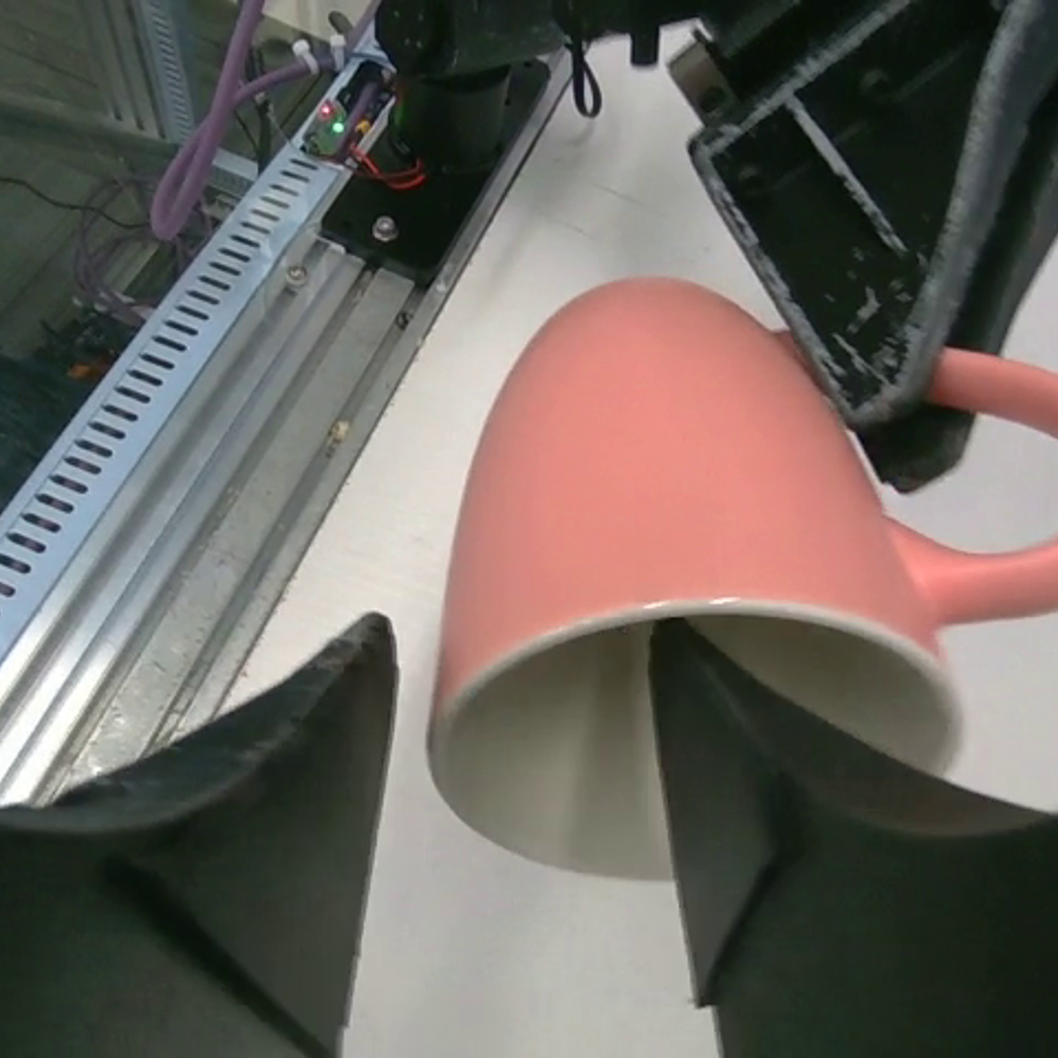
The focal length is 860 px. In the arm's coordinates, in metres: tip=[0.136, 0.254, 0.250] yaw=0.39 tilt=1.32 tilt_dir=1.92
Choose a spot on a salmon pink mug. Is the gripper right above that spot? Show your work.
Salmon pink mug: at (668, 472)
Spot straight below the gripper: (524, 636)
Error right in the picture ≈ 0.014 m
Error up in the picture ≈ 0.013 m
Picture right, in the arm's axes = (cos(yaw), sin(yaw)) = (cos(0.39), sin(0.39)) = (0.925, 0.380)
Picture up, in the arm's axes = (-sin(yaw), cos(yaw)) = (-0.380, 0.925)
Move = error right × picture right + error up × picture up = 0.014 × (0.925, 0.380) + 0.013 × (-0.380, 0.925) = (0.008, 0.017) m
Target = tip + move = (0.136, 0.254) + (0.008, 0.017) = (0.144, 0.271) m
Length of the move = √(0.008² + 0.017²) = 0.019 m
Lined up (within 0.02 m)? 0.019 < 0.02, so yes
